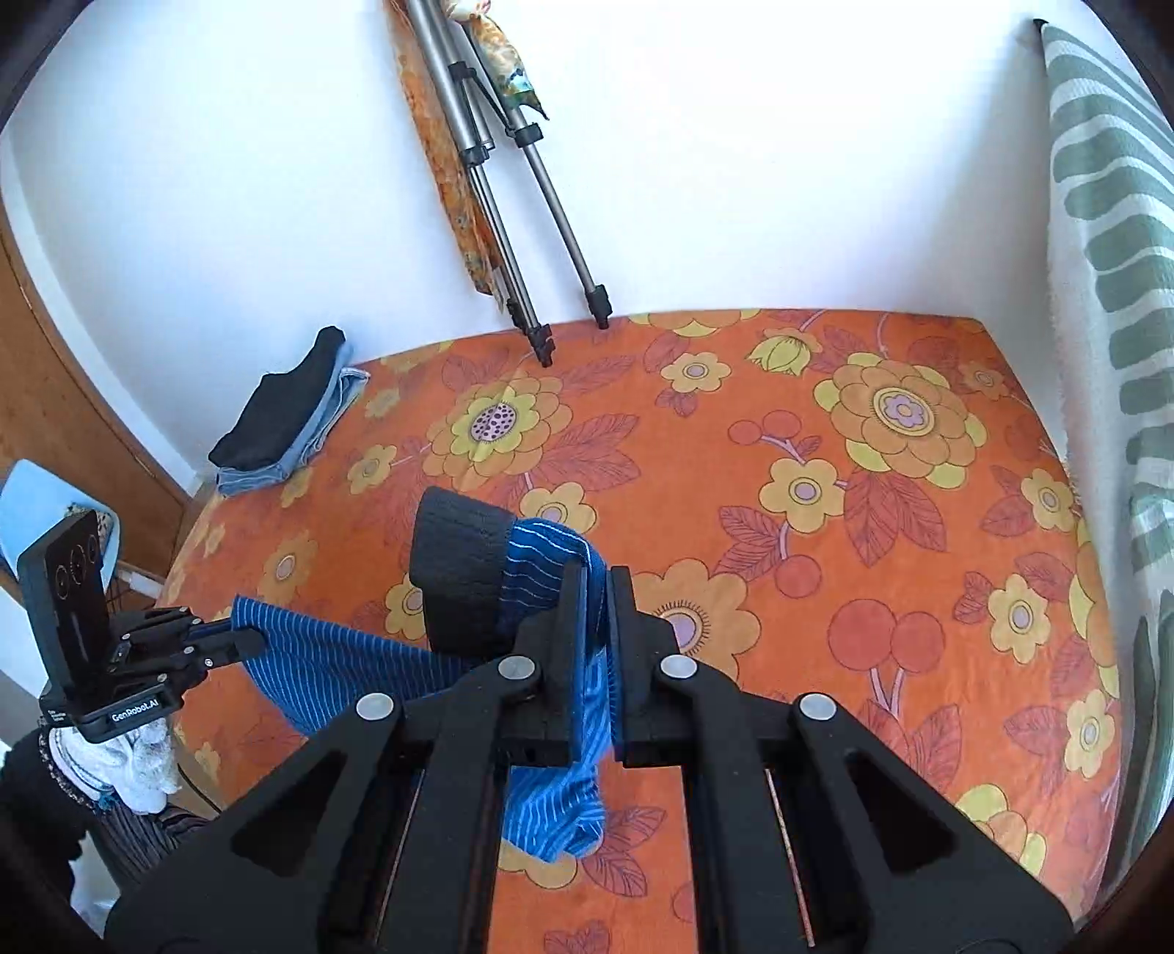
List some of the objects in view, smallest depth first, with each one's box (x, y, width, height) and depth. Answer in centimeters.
1. orange patterned scarf: [384, 0, 161, 295], 46.3 cm
2. black folded cloth: [208, 326, 138, 146], 57.2 cm
3. folded blue jeans: [216, 341, 154, 155], 61.6 cm

